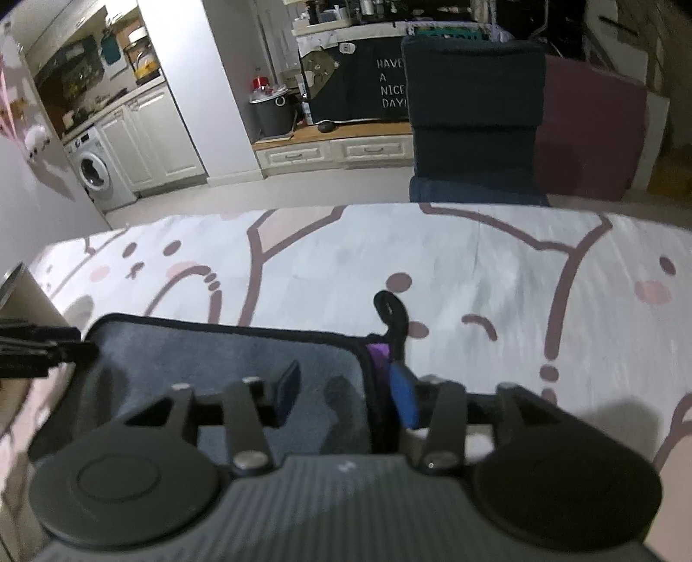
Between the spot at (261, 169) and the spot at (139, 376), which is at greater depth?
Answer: The spot at (261, 169)
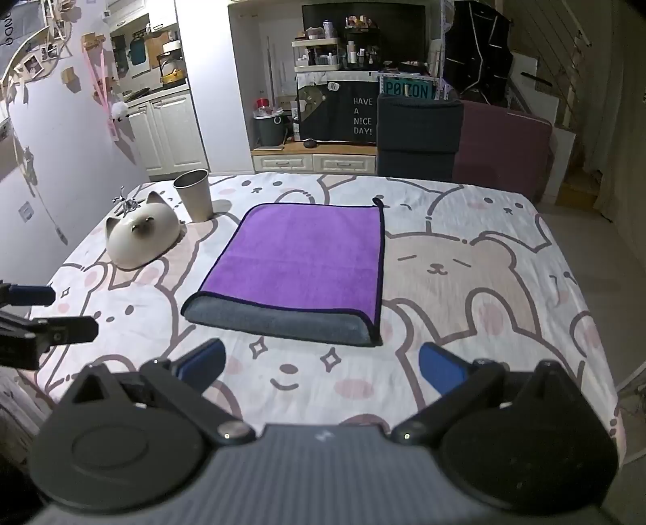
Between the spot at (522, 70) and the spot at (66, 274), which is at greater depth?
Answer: The spot at (522, 70)
